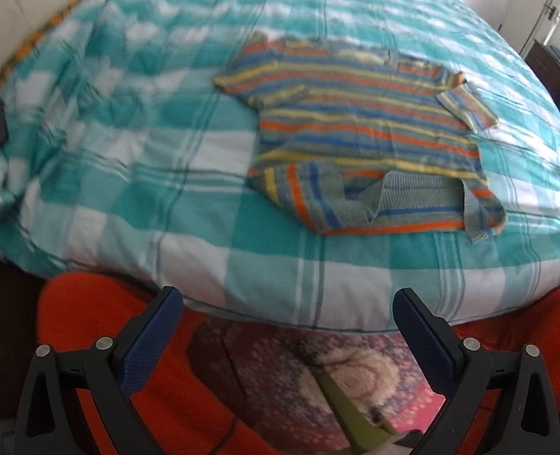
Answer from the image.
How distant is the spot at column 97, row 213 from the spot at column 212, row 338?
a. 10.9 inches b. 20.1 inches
b.

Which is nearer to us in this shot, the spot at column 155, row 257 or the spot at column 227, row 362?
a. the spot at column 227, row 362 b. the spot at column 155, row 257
b.

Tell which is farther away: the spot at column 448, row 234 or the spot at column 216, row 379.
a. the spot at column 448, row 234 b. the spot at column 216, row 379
b.

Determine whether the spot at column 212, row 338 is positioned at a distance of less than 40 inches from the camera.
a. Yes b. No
a.

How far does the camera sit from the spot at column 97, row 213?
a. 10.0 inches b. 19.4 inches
a.

